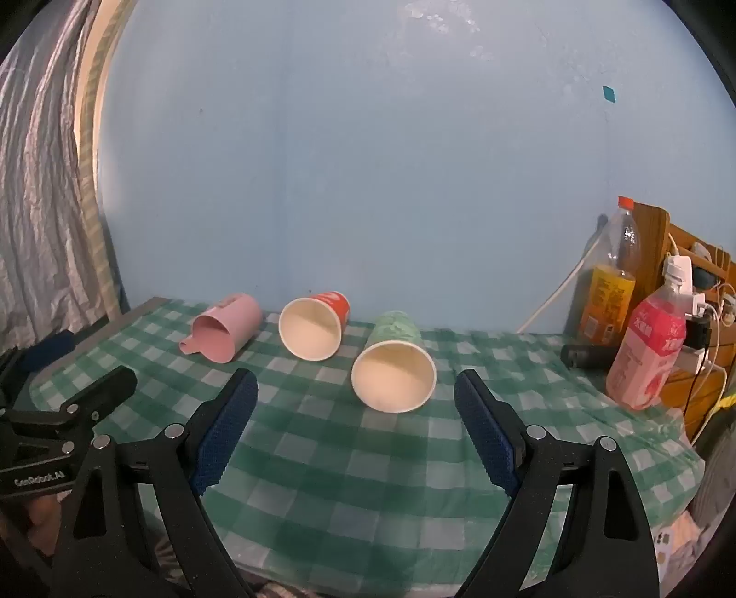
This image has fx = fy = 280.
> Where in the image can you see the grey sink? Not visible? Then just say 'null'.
null
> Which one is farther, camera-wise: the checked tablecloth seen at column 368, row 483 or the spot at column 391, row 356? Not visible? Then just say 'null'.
the spot at column 391, row 356
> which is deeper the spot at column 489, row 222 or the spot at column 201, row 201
the spot at column 201, row 201
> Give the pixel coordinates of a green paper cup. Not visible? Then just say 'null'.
column 393, row 362
